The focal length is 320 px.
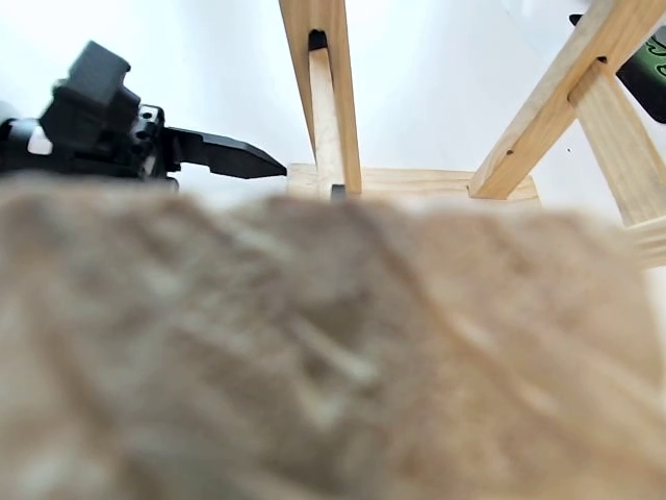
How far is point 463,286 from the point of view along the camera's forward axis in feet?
0.253

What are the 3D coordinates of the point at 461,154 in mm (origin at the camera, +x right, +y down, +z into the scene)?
(130, -116, 335)

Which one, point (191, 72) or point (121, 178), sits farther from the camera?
point (191, 72)

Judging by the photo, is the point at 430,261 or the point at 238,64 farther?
the point at 238,64

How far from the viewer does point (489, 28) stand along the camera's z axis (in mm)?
436

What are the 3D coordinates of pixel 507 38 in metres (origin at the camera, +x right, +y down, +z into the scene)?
(0.230, -0.310, 0.431)

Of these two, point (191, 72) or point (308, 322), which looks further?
point (191, 72)

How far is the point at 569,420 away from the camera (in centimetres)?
6.4

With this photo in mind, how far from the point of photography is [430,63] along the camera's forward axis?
1.280ft

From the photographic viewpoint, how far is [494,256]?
0.287 ft

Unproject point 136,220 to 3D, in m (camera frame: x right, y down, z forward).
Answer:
(-0.051, -0.011, 0.080)

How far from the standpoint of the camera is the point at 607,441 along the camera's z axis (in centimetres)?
6.3

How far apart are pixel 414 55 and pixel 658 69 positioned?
38.4 centimetres

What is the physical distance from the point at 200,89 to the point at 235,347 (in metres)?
0.359

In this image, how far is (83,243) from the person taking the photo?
81mm

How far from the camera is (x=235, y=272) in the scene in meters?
0.072

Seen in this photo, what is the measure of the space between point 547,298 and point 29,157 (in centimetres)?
23.1

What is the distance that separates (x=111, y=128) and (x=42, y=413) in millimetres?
140

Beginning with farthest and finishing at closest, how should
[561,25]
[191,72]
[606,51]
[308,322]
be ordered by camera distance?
1. [561,25]
2. [191,72]
3. [606,51]
4. [308,322]

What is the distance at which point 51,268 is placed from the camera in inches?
3.07

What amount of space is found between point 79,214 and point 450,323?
9.6 centimetres

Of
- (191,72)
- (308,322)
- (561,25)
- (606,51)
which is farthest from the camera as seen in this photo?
(561,25)

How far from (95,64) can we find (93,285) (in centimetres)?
11.9
